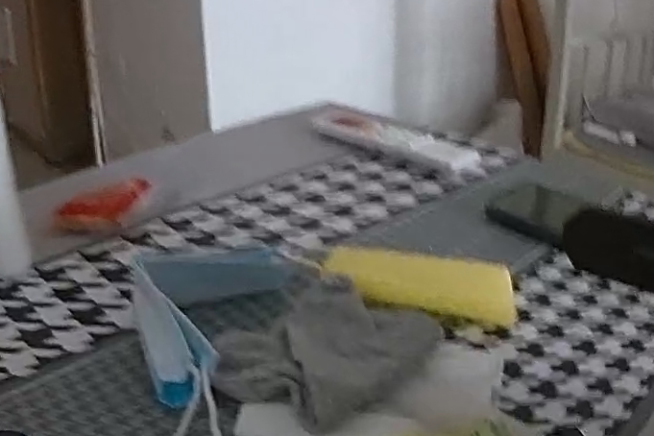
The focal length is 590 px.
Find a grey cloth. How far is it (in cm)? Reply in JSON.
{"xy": [338, 353], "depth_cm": 28.3}
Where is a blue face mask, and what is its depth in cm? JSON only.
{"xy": [199, 275], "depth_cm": 34.0}
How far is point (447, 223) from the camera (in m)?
0.45
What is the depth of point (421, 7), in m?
1.86
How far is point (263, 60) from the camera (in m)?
1.55
